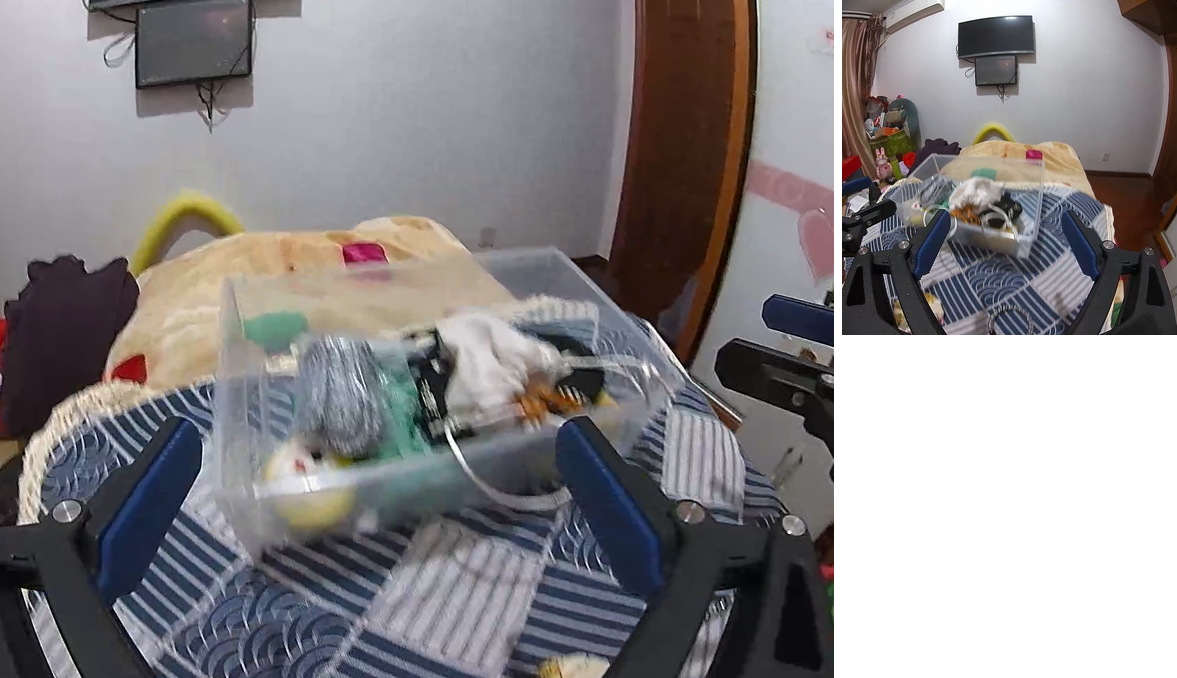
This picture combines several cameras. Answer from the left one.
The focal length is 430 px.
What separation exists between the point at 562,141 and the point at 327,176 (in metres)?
1.184

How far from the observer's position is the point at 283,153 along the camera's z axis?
4.494 ft

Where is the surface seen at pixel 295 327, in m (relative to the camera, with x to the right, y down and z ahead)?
(-0.087, -0.008, 0.300)

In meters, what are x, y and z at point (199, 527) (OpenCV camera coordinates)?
(-0.120, 0.111, 0.204)

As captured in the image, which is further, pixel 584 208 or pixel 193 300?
pixel 584 208

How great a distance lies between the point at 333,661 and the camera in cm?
16.4

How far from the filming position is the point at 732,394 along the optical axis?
117.4cm

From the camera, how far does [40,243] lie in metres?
1.081

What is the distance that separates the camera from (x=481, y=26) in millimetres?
1406

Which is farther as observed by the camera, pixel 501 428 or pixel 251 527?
pixel 501 428

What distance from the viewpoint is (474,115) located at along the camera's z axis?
1.604 meters

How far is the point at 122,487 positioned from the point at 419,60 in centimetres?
171.1

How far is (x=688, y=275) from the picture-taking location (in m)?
1.796

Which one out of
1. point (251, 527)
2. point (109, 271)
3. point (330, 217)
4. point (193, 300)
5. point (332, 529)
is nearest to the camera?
point (251, 527)

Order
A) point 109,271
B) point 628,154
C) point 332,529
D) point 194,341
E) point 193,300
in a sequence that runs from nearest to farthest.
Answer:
point 332,529 → point 194,341 → point 193,300 → point 109,271 → point 628,154

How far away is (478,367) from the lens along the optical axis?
0.717 ft

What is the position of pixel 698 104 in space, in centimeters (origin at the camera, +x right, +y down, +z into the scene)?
(135.7, -104.1, 146.8)

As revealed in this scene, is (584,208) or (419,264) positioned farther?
(584,208)

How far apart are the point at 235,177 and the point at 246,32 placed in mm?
519

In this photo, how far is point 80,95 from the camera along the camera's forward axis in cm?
91.6

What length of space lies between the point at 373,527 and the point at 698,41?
228.0 cm

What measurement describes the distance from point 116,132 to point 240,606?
150.2 cm

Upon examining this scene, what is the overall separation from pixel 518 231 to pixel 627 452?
6.215ft
